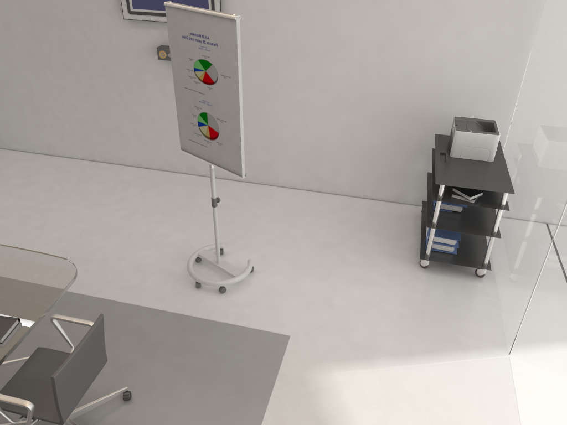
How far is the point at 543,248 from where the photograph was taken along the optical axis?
3025 mm

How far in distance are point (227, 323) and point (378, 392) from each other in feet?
3.89

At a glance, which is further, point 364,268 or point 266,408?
point 364,268

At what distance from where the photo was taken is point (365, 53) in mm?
4429

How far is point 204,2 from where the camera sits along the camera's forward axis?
4.50 metres

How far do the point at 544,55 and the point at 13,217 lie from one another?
489 centimetres

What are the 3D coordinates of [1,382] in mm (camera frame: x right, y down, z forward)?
(-1820, 1100, 3173)

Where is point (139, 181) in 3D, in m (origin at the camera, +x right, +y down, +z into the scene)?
(-1.60, -0.35, 5.46)

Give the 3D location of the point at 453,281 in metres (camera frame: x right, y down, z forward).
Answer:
(1.41, 0.57, 4.08)

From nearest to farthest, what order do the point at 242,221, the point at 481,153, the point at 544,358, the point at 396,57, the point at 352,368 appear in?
1. the point at 544,358
2. the point at 352,368
3. the point at 481,153
4. the point at 396,57
5. the point at 242,221

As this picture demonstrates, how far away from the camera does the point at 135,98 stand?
5265 millimetres

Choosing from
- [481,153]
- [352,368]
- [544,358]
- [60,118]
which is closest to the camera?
[544,358]

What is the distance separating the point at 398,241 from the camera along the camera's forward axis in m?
4.55

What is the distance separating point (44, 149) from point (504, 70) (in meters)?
5.12

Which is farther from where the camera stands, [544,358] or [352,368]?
[352,368]

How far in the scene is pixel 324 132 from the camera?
4930 millimetres

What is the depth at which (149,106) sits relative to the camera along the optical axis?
208 inches

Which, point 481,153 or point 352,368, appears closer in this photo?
point 352,368

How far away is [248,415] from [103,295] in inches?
63.6

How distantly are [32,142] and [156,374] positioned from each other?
3978 mm

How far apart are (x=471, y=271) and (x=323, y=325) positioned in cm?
146

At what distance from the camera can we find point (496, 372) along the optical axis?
330 centimetres

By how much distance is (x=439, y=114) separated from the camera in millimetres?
4549
